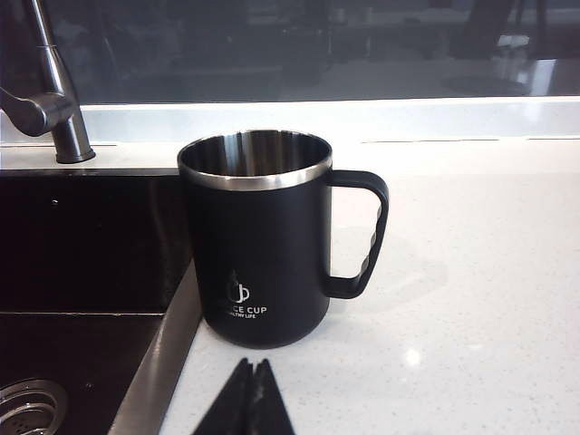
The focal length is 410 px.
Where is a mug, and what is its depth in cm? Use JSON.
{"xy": [258, 239], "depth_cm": 20.2}
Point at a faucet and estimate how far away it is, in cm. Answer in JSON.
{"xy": [54, 101], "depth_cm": 49.7}
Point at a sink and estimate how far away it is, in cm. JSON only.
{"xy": [86, 263], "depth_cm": 53.0}
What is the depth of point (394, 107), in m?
0.570
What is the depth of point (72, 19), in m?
0.549
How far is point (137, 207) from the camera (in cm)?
49.5
